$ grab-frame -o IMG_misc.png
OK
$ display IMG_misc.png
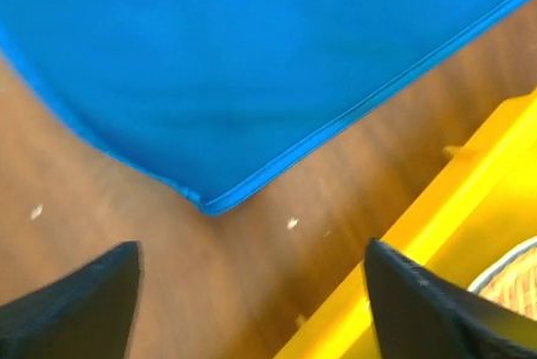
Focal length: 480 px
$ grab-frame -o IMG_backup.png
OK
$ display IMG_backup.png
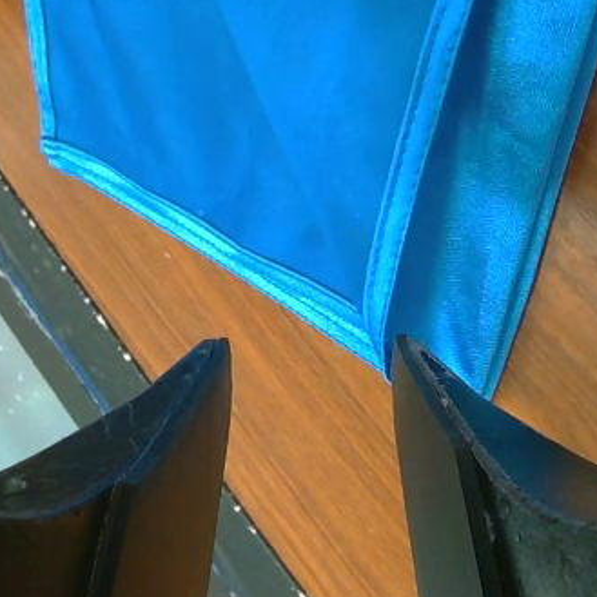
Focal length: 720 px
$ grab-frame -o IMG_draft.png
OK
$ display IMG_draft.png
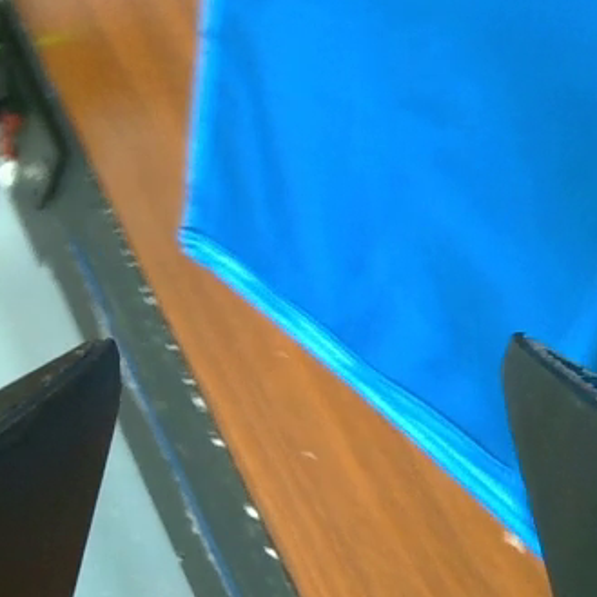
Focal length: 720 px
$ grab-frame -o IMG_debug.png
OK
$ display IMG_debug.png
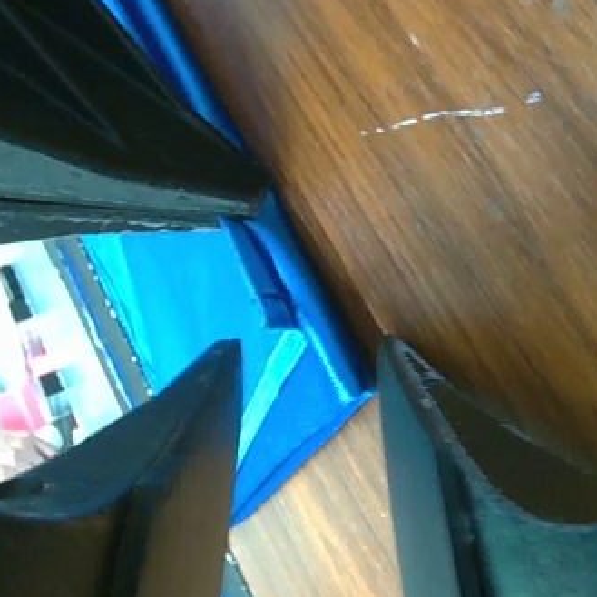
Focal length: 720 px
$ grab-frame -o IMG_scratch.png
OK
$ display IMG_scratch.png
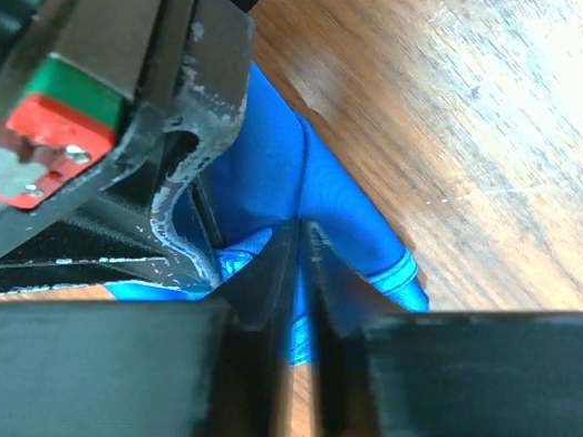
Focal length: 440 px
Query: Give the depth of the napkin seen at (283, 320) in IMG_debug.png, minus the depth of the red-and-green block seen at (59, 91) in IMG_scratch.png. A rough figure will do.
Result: 13 centimeters
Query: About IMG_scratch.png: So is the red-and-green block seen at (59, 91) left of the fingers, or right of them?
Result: left
